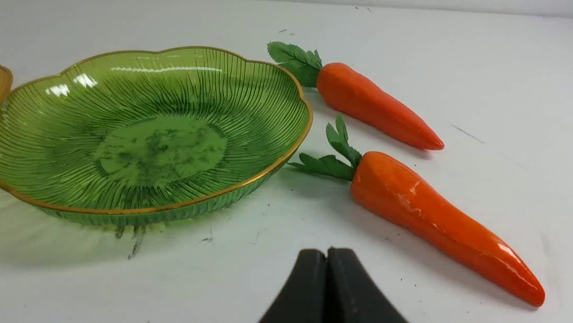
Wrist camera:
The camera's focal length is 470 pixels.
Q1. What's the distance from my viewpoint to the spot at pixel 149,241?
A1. It's roughly 32.4 cm from the lens.

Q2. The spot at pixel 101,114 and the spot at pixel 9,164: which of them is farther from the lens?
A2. That would be the spot at pixel 101,114.

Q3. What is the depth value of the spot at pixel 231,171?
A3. Its depth is about 38.4 cm.

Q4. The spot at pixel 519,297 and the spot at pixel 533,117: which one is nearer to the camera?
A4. The spot at pixel 519,297.

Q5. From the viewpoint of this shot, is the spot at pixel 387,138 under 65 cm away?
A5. yes

